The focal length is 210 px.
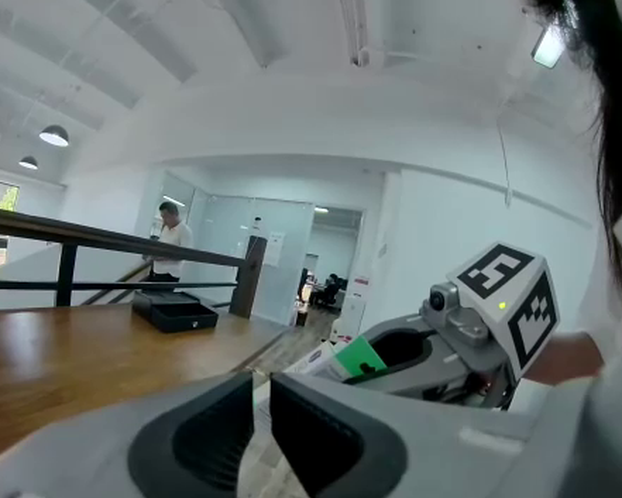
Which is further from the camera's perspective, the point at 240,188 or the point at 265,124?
the point at 240,188

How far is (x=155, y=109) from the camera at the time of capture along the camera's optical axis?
2611 mm

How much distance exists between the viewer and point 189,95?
2.487m

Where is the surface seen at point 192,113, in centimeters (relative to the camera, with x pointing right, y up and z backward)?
(-154.1, 194.7, -240.2)

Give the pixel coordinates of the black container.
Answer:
(175,313)

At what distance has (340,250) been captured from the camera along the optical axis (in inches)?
192.11

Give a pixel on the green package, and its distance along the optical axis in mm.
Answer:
[357,360], 146 mm

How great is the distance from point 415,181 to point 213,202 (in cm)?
380.4

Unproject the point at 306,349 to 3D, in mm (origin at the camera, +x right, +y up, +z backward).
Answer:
(-20, -1373, -2757)

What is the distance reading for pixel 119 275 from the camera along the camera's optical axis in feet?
5.884

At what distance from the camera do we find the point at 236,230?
13.119 ft

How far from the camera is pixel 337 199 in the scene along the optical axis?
373.7cm

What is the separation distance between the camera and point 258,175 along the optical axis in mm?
3987

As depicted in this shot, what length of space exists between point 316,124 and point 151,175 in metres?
2.682

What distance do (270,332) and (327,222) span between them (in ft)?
13.178

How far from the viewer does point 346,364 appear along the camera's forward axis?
0.145 m

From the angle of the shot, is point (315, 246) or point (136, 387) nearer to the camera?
point (136, 387)

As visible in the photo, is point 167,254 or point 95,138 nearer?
point 167,254

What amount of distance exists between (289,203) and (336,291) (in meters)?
2.275
